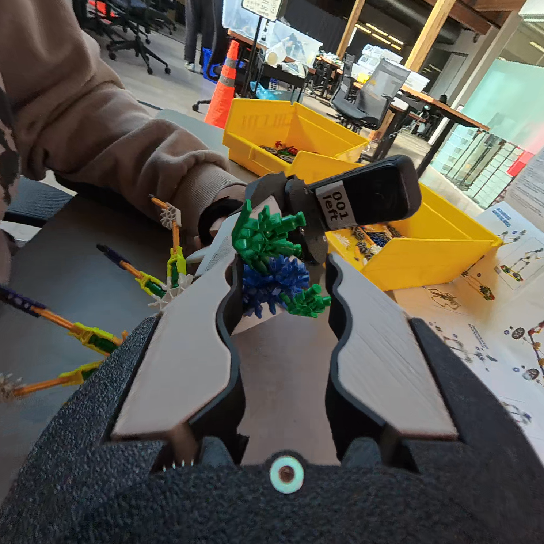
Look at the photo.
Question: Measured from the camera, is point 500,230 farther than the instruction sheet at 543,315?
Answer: Yes

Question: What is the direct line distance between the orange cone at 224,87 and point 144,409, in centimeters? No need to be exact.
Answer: 290 cm

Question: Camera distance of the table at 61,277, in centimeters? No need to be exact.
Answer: 26 cm

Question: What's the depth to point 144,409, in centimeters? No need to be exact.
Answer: 7 cm

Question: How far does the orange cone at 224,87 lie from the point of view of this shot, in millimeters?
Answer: 2502 mm

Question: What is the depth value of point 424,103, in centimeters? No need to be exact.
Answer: 294 cm

